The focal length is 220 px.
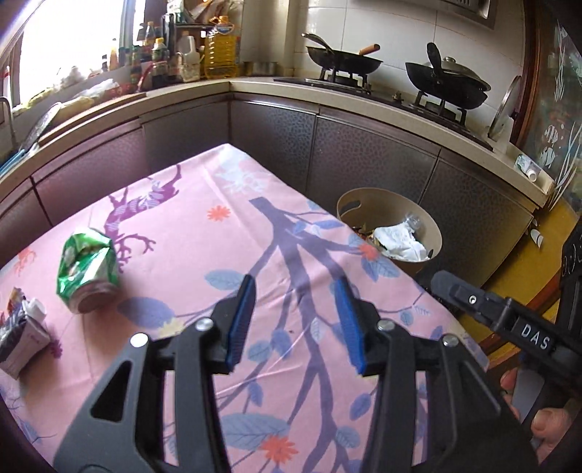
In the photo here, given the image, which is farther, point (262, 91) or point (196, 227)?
point (262, 91)

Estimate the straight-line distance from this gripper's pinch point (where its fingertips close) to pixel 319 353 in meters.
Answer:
0.09

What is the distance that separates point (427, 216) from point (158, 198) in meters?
0.52

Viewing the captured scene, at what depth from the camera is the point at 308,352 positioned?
0.589ft

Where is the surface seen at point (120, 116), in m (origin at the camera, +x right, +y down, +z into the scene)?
(-0.489, -0.320, 0.426)

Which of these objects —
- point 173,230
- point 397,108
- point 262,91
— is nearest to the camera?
point 173,230

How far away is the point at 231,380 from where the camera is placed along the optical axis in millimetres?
153

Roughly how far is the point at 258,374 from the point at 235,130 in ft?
2.88

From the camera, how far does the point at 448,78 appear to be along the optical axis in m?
0.43

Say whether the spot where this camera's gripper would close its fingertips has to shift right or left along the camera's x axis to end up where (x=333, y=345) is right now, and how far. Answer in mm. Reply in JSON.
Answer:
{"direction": "right", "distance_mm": 36}

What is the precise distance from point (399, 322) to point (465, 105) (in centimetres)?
75.6

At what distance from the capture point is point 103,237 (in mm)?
188

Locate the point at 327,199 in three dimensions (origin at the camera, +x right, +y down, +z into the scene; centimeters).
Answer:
(11.8, -10.9, 77.9)

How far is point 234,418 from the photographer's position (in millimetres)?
128

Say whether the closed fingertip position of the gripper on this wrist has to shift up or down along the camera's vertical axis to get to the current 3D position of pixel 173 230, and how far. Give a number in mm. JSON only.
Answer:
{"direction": "up", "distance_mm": 36}

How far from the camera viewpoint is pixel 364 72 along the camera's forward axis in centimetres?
67.5

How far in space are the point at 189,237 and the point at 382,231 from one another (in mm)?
345

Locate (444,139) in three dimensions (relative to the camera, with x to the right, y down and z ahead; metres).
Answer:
(0.385, -0.233, 0.445)

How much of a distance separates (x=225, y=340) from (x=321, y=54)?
88.0cm

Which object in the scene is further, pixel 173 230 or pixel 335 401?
pixel 173 230

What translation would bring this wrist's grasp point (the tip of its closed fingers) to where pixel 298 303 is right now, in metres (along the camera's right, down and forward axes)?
(0.005, 0.038, 0.084)

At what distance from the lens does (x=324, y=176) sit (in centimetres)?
73.6

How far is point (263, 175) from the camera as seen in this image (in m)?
0.38

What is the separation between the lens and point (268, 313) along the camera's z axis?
20.4cm

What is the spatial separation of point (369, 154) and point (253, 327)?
0.58 metres

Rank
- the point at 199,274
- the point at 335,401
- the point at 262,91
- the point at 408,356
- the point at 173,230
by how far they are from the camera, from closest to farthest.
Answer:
the point at 408,356
the point at 335,401
the point at 199,274
the point at 173,230
the point at 262,91
